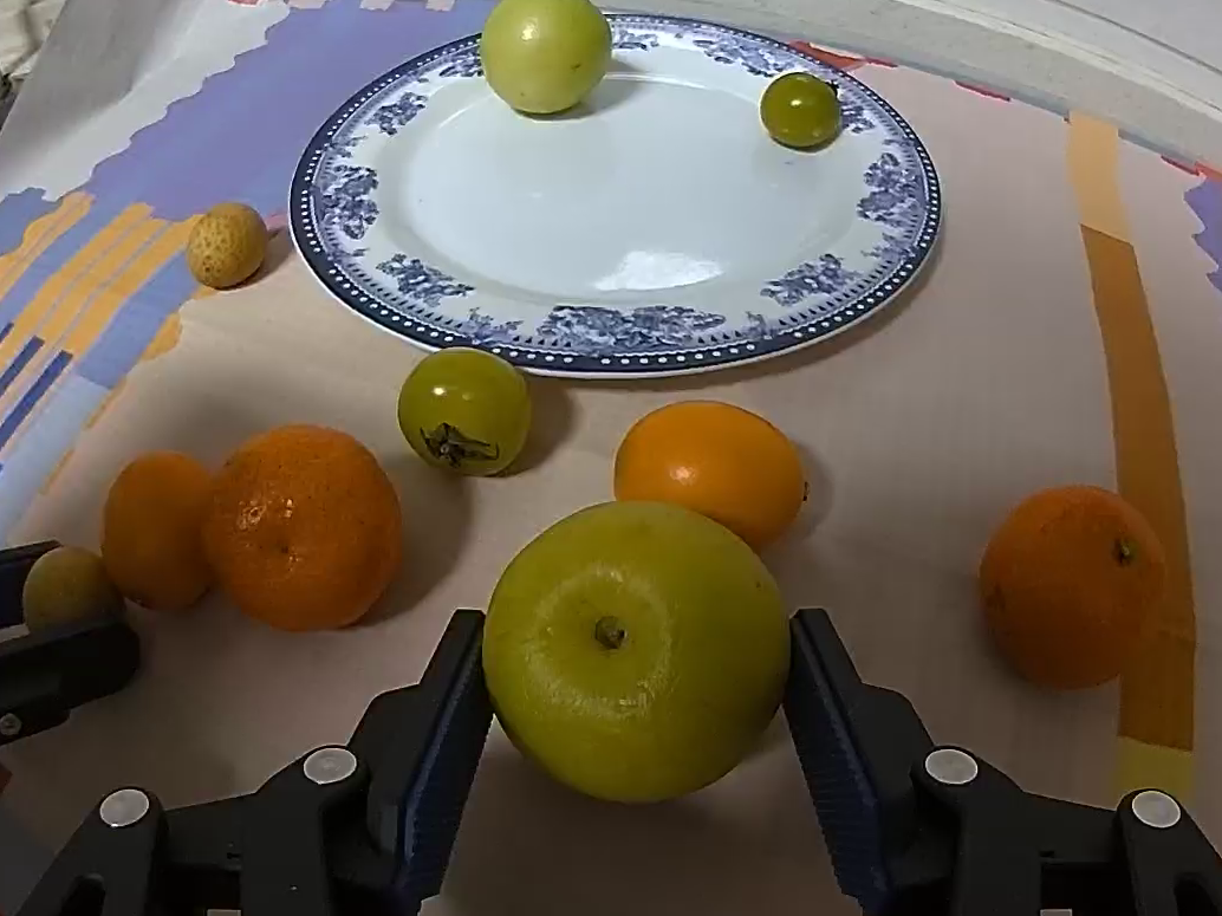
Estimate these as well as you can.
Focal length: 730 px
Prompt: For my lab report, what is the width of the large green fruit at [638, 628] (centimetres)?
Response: 4.3

